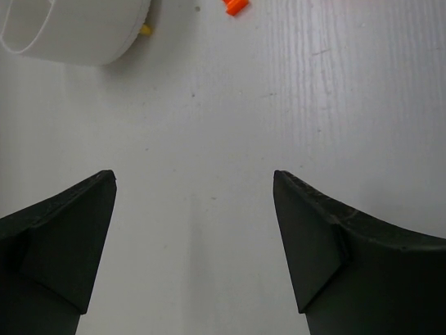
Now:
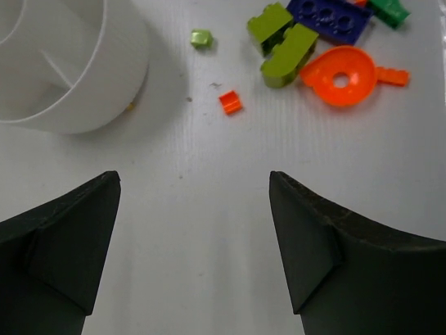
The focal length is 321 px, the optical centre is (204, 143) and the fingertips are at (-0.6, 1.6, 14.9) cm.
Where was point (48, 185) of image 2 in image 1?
[99, 125]
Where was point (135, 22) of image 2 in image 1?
out of view
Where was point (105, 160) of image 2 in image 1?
[135, 91]
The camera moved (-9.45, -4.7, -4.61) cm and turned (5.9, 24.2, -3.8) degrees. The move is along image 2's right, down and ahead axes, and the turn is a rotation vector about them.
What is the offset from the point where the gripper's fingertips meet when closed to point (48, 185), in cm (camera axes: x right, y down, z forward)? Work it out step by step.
Match in image 1: (99, 125)
Lens distortion: small
Without the rotation = (99, 125) rotated by (-5.9, -24.2, 3.8) degrees = (-87, 144)
Disparity in x = -87 - 48 = -135 px
Pixels from centre = -87 - 204 = -291 px
Depth = (focal length * move right - pixels from centre * move ahead) / disparity = (321 * (-9.45) - (-291) * (-4.61)) / (-135) = (-3033.45 - 1341.51) / (-135) = -4374.96 / (-135) = 32.4 cm
Right of the camera = (x - centre x) * depth / focal length = (48 - 204) * 32.4 / 321 = -15.7 cm
Down from the camera = (y - centre y) * depth / focal length = (185 - 143) * 32.4 / 321 = 4.2 cm
Offset = (right, down, depth) - fingertips = (-15.7, 4.2, 32.4) - (-0.6, 1.6, 14.9) = (-15.1, 2.6, 17.5) cm
Is that point where the fingertips would close? no
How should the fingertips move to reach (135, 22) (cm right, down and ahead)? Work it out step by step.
Match in image 1: out of view, so can't triangulate
Depth by eye ≈ 25.0 cm
Right of the camera = (x - centre x) * depth / focal length = (135 - 204) * 25.0 / 321 = -5.4 cm
Down from the camera = (y - centre y) * depth / focal length = (22 - 143) * 25.0 / 321 = -9.4 cm
Offset = (right, down, depth) - fingertips = (-5.4, -9.4, 25.0) - (-0.6, 1.6, 14.9) = (-4.8, -11.0, 10.1) cm
Is that point where the fingertips would close? no
